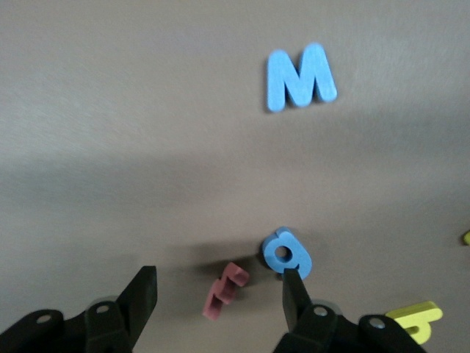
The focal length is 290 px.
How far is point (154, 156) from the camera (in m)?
0.169
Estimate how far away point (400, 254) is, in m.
0.180
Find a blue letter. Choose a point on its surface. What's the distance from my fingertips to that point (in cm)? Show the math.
Where the fingertips would meet: at (219, 287), depth ≈ 16.4 cm
Blue letter: at (313, 75), depth ≈ 15.4 cm
Forward = object depth − fingertip depth = 15.4 − 16.4 = -1.0 cm
Right of the fingertips ≈ 5.2 cm
Down from the fingertips ≈ -11.9 cm
Straight-line distance = √(forward² + right² + down²) = √((-1.0)² + 5.2² + (-11.9)²) = 13.0 cm
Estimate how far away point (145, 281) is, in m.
0.138
